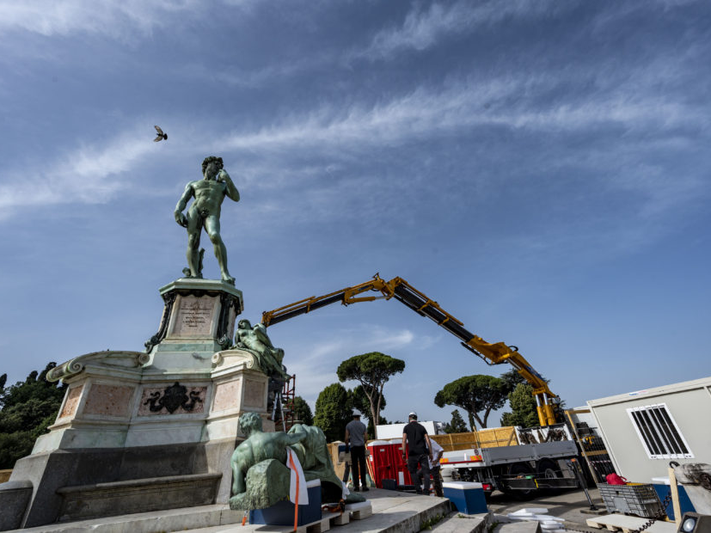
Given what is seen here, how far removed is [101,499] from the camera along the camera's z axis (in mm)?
4240

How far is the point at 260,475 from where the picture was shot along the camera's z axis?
110 inches

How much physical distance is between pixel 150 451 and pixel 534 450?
414 inches

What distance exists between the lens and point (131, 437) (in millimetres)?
5196

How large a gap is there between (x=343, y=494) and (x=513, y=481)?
882 cm

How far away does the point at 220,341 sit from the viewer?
6625 mm

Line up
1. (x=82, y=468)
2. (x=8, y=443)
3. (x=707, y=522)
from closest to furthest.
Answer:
(x=707, y=522), (x=82, y=468), (x=8, y=443)

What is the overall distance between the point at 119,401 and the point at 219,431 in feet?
5.73

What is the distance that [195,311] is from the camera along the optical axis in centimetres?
695

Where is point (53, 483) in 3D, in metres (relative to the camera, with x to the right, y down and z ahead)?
(-3.95, 2.85, 4.30)

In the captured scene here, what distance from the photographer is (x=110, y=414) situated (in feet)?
17.1

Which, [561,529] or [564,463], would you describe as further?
[564,463]

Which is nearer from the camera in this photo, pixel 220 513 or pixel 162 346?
pixel 220 513

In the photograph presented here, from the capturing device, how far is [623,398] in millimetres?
8350

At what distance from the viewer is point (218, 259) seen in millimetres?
7963

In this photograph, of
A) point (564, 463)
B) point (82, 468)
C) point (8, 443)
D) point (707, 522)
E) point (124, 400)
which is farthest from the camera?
point (8, 443)

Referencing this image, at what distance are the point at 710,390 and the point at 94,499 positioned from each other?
10966 mm

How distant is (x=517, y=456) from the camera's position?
33.8ft

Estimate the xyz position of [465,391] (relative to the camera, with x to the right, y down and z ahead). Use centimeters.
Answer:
(1359, 1572, 4206)

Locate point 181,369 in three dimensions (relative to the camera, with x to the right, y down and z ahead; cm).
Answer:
(-314, 187, 597)

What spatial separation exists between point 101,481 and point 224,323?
314 centimetres

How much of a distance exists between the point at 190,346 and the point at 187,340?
8.3 inches

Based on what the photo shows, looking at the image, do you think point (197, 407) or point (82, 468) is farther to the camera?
point (197, 407)
